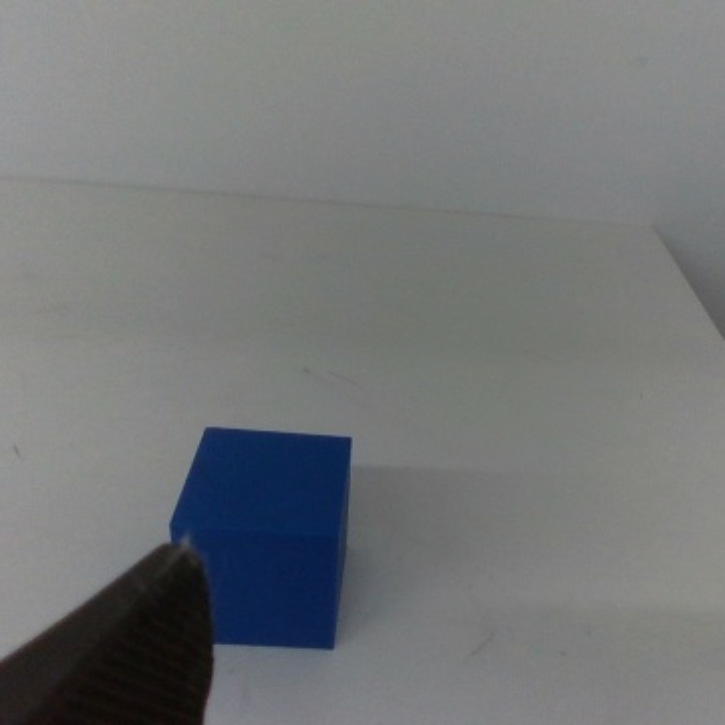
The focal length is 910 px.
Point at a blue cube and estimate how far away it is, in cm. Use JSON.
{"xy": [266, 538], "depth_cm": 26.9}
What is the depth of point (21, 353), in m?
0.437
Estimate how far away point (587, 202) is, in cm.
65.8
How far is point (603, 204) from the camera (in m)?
0.659
